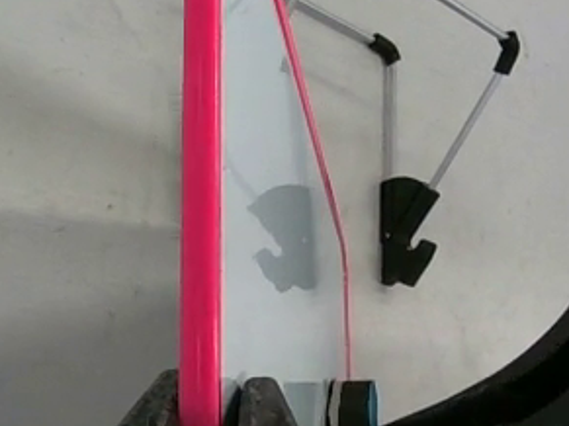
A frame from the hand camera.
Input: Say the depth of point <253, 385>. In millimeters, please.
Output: I'd say 131 mm.
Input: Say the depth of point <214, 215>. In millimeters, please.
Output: I'd say 127 mm.
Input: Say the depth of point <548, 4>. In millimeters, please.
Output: I'd say 740 mm.
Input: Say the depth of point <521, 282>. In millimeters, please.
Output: I'd say 601 mm.
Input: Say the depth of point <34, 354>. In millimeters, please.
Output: I'd say 337 mm.
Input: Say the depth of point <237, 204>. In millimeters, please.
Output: I'd say 145 mm.
